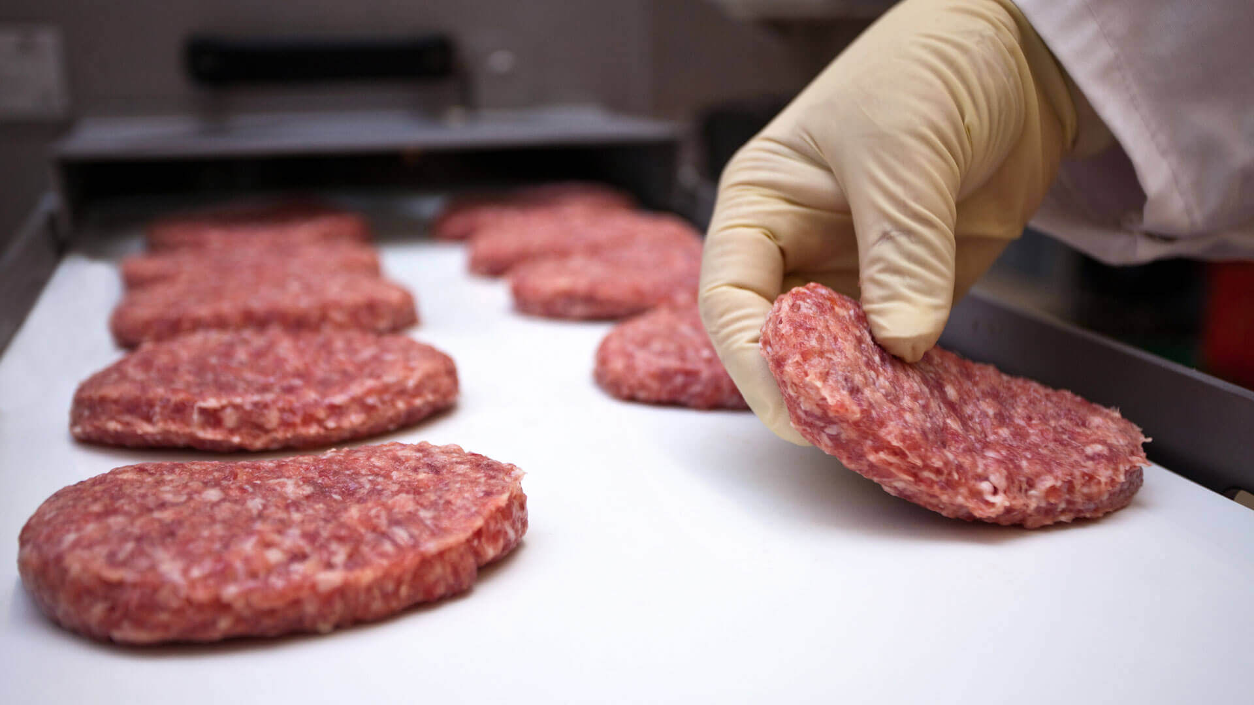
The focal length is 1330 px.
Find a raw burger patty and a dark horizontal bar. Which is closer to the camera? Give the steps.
Raw burger patty: at (266, 541), depth: about 29.9 cm
Dark horizontal bar: at (317, 59), depth: about 78.8 cm
Comparison: 29.9 < 78.8
Closer to the camera: raw burger patty
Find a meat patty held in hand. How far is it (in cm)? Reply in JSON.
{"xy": [946, 423], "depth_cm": 34.3}
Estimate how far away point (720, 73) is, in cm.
86.6
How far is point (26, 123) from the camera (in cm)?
78.0
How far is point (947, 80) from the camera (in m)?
0.360
